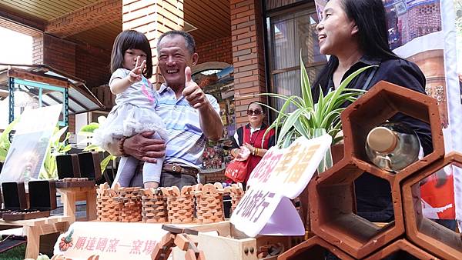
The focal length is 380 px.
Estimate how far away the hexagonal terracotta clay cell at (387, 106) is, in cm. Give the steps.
Edge pixels: (343, 129), (441, 129)
Actual size ≈ 16.9 cm
Apparent size = 441 − 343 = 98 px
Depth = focal length × actual size / apparent size = 380 × 16.9 / 98 = 65.5 cm
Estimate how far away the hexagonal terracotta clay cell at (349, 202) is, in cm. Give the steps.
Edge pixels: (328, 169), (378, 248)
Actual size ≈ 16.8 cm
Apparent size = √((378 − 328)² + (248 − 169)²) = 93 px
Depth = focal length × actual size / apparent size = 380 × 16.8 / 93 = 68.6 cm
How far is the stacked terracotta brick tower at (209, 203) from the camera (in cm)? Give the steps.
Edge pixels: (209, 183), (209, 223)
Actual size ≈ 11.7 cm
Apparent size = 223 − 183 = 40 px
Depth = focal length × actual size / apparent size = 380 × 11.7 / 40 = 111.2 cm
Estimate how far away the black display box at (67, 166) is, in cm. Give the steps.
Edge pixels: (67, 154), (69, 177)
Actual size ≈ 12.1 cm
Apparent size = √((69 − 67)² + (177 − 154)²) = 23 px
Depth = focal length × actual size / apparent size = 380 × 12.1 / 23 = 199.9 cm
